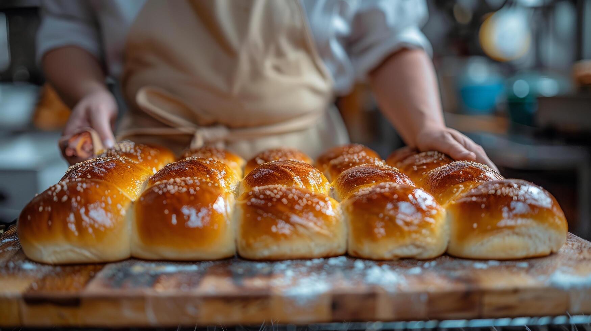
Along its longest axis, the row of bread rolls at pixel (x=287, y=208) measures 43.4 centimetres.
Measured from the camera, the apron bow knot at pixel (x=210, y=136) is 73.2 centimetres away.
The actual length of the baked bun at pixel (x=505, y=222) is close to 9.3 centimetres.
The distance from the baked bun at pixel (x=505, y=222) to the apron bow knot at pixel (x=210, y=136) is 35.2 centimetres.
